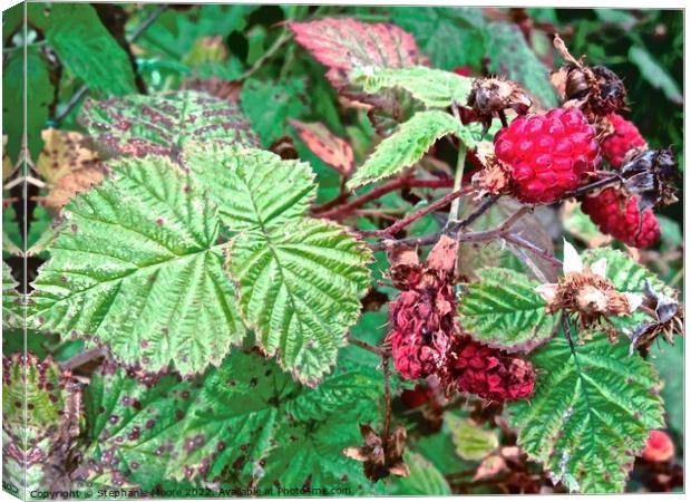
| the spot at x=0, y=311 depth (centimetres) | 32.9 |
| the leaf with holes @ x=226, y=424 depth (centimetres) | 33.1 |
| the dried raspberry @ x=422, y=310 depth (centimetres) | 29.9 |
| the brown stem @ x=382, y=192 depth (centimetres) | 34.3 |
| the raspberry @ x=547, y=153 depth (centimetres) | 30.7 |
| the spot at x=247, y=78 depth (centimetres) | 36.8 |
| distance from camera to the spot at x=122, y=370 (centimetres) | 32.5 |
